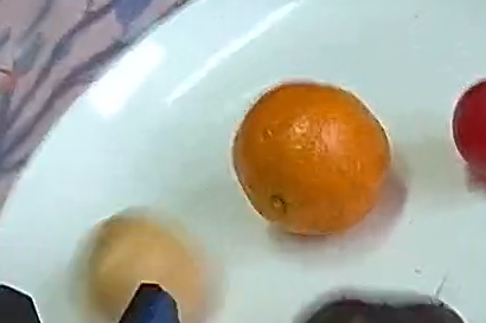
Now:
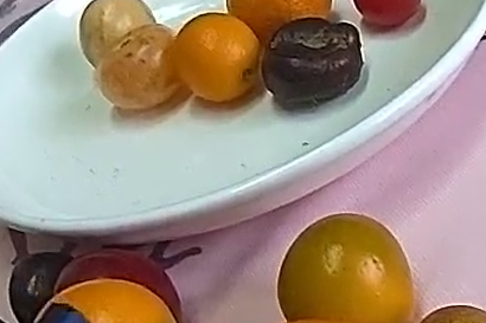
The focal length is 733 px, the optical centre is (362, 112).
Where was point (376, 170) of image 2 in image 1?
out of view
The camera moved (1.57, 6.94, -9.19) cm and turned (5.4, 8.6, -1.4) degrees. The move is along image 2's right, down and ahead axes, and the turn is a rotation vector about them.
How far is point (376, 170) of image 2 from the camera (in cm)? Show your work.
In image 1: out of view, so can't triangulate
Estimated depth: about 25.5 cm
